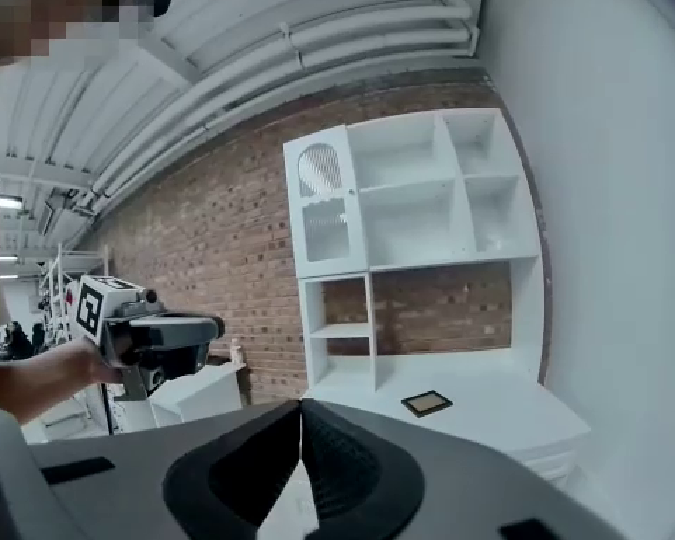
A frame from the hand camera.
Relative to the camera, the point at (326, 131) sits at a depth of 89.8 cm.
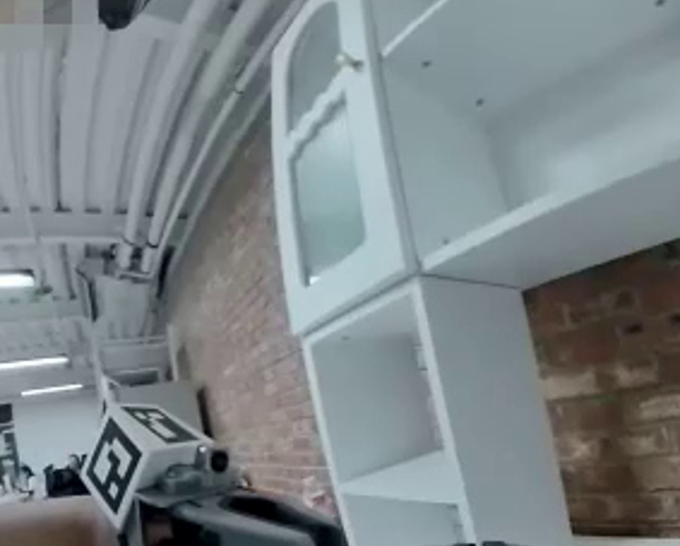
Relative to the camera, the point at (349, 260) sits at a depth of 48.9 cm.
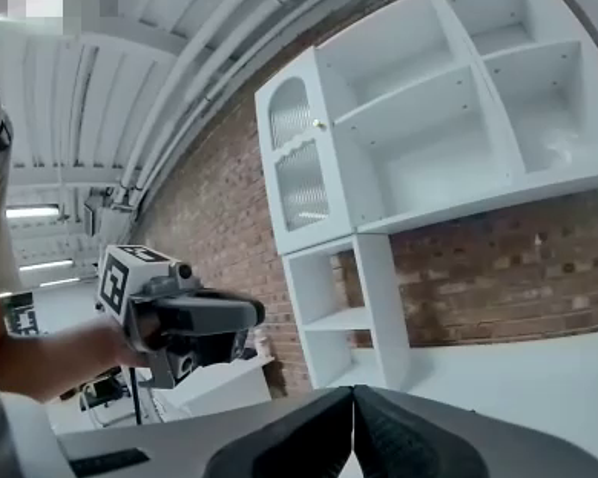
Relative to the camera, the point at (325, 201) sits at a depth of 66.5 cm.
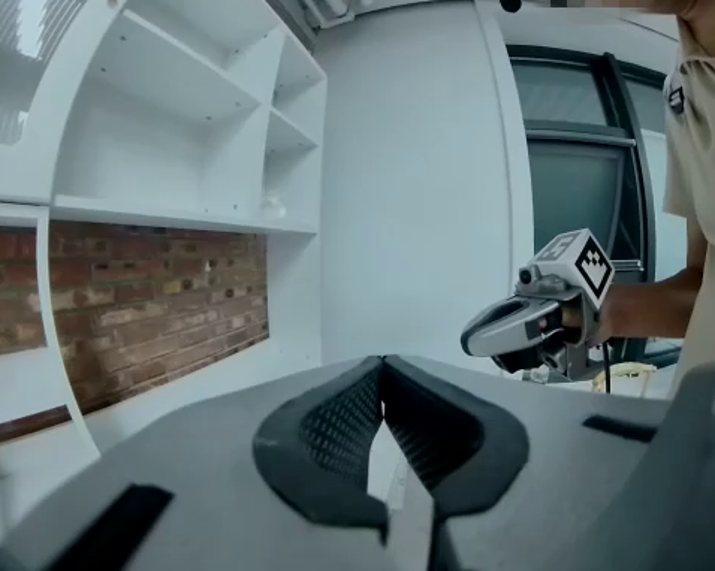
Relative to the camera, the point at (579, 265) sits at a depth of 16.4 cm.
